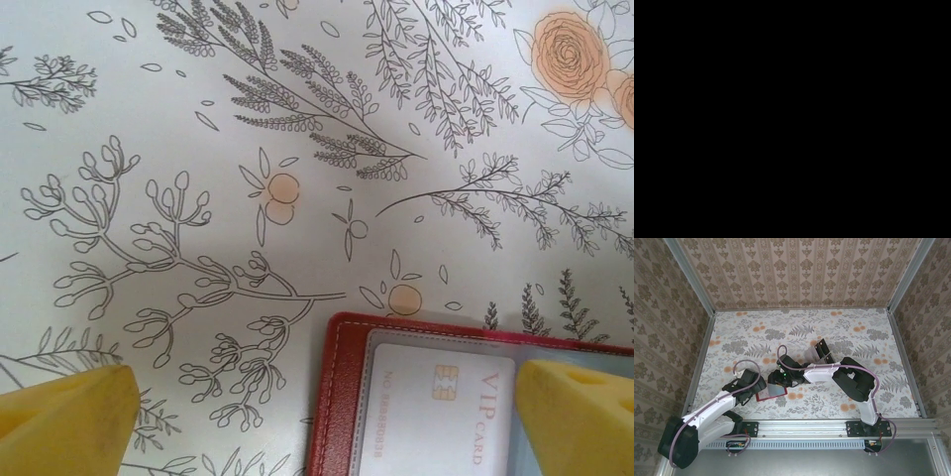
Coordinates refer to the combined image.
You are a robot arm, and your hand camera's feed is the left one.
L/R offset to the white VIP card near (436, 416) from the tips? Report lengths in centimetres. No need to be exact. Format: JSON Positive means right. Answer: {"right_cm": 4}
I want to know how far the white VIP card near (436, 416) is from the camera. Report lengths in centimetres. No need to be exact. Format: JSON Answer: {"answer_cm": 13}
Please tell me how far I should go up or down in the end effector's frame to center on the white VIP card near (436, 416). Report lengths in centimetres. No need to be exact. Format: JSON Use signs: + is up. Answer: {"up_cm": -4}
